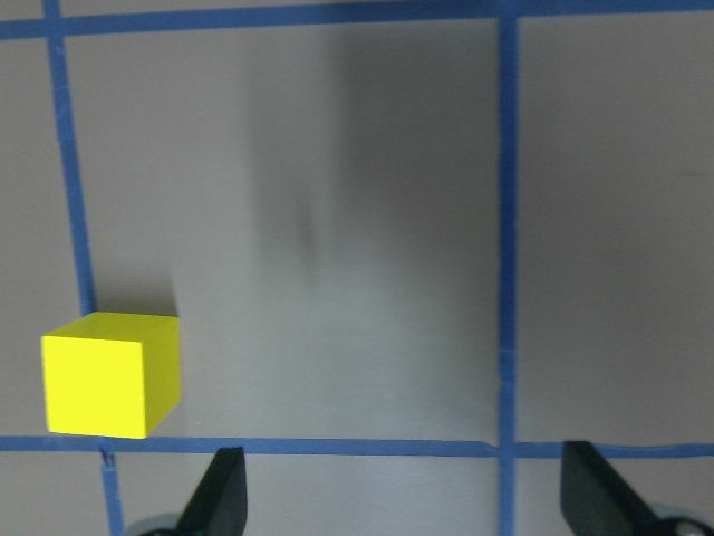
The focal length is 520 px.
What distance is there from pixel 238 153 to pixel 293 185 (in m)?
0.035

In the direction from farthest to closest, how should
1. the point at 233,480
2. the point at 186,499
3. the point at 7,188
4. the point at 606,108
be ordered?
1. the point at 186,499
2. the point at 7,188
3. the point at 606,108
4. the point at 233,480

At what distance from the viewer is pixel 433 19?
26.3 centimetres

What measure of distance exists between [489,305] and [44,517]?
30.6 centimetres

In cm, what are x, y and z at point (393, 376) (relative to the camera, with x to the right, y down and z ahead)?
(1.9, 6.1, 29.6)

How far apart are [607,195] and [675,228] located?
0.040 m

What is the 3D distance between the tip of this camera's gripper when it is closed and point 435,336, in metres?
0.135

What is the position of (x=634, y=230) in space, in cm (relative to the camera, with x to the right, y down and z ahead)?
(14.6, -2.1, 27.5)

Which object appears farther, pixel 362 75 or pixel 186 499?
pixel 186 499

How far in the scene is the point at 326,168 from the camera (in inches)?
10.96

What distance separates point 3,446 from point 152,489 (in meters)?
0.096

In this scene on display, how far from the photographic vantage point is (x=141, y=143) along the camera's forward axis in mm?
282

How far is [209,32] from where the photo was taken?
0.270m

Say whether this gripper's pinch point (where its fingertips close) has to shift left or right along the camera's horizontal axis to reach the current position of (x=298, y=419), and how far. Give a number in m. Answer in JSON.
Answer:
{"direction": "left", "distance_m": 0.049}

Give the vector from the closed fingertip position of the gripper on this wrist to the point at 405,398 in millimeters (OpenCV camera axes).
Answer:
(14, 16, 138)

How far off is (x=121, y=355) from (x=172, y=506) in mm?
122

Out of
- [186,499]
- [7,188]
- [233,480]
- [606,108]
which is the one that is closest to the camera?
[233,480]

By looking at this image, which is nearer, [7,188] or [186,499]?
[7,188]

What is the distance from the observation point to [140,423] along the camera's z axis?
0.847ft

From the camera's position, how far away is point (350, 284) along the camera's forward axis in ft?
0.947

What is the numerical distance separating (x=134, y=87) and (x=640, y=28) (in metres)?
0.263

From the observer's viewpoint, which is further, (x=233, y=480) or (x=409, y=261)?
(x=409, y=261)

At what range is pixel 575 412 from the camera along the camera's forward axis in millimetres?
294

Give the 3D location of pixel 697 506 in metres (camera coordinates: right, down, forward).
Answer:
(0.196, 0.137, 0.298)

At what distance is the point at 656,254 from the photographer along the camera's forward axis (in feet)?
0.908

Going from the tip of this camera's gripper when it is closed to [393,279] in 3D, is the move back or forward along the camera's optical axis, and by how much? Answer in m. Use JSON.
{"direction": "forward", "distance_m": 0.127}

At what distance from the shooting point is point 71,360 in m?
0.254
